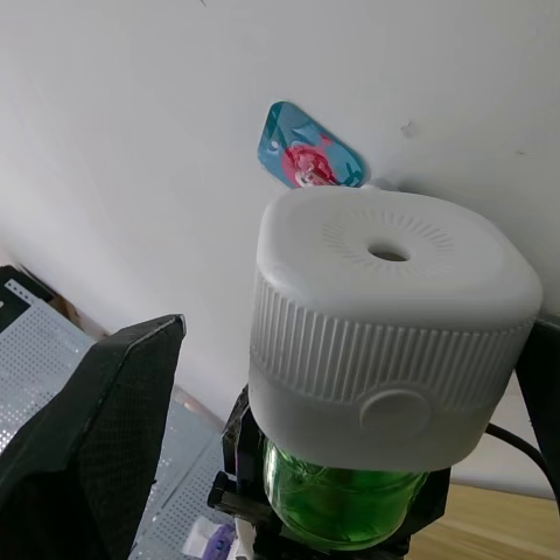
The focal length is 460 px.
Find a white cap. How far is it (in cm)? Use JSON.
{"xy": [399, 303], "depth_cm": 7.0}
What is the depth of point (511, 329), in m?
0.076
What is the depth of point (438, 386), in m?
0.076
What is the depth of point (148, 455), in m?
0.080
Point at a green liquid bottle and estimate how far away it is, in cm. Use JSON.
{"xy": [334, 508], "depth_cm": 10.7}
